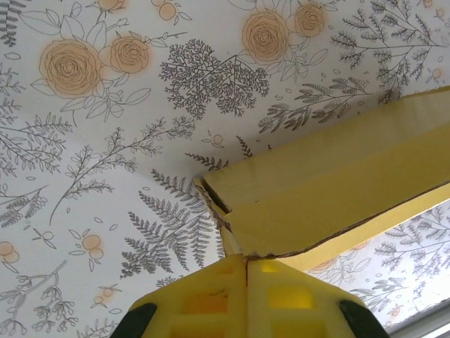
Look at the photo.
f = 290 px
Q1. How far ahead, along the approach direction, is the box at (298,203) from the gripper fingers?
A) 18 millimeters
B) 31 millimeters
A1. A) 18 millimeters

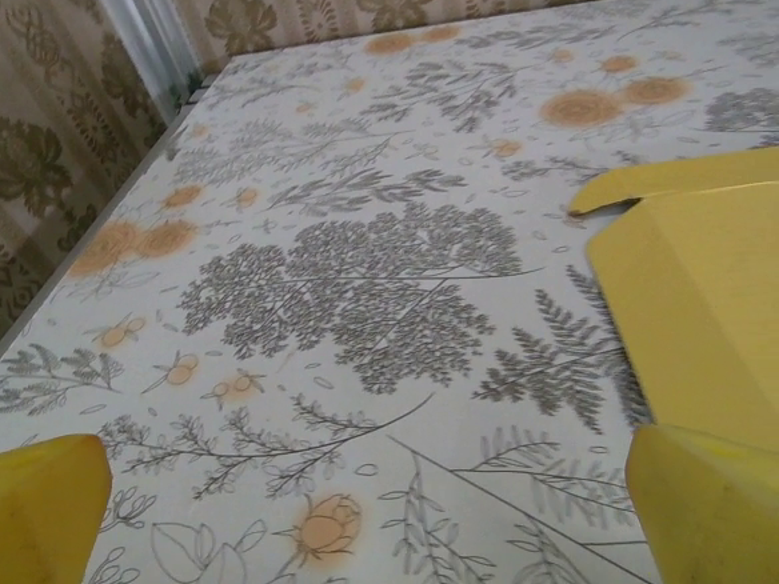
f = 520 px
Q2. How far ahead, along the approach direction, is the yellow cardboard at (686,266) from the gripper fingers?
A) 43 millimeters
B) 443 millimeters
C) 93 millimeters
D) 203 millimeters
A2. C) 93 millimeters

